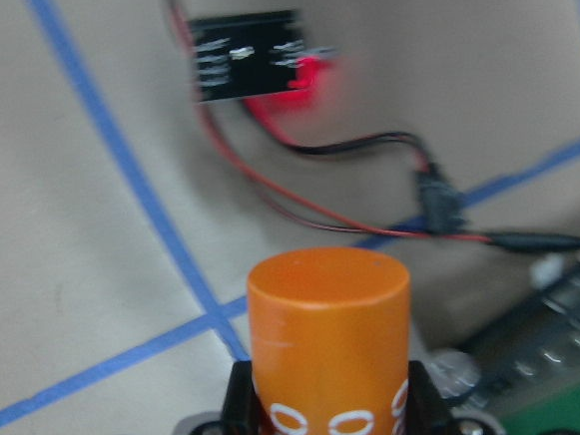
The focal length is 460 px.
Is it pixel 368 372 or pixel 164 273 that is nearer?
pixel 368 372

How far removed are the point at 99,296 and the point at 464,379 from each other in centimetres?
19.6

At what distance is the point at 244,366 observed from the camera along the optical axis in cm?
13.9

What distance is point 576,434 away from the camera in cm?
10.3

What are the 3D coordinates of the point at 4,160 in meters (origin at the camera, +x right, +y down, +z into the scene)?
(-0.146, -0.029, 0.237)

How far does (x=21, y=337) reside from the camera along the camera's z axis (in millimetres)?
263

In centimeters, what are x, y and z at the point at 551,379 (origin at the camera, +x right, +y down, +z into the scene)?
(11.9, 7.4, 21.0)

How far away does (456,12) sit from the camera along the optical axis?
0.767 feet

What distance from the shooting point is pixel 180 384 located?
10.98 inches

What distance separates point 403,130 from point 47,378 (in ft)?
0.818

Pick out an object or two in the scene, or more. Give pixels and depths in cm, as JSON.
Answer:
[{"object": "orange cylinder", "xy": [330, 344], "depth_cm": 11.1}]

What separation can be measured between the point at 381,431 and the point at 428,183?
0.523 ft

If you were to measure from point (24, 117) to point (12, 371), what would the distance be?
0.148m

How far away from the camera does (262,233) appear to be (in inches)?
10.11

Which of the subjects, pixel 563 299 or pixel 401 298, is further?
pixel 563 299

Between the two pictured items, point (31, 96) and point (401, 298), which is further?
point (31, 96)

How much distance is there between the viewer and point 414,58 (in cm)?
23.8

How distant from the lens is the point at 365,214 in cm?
25.8
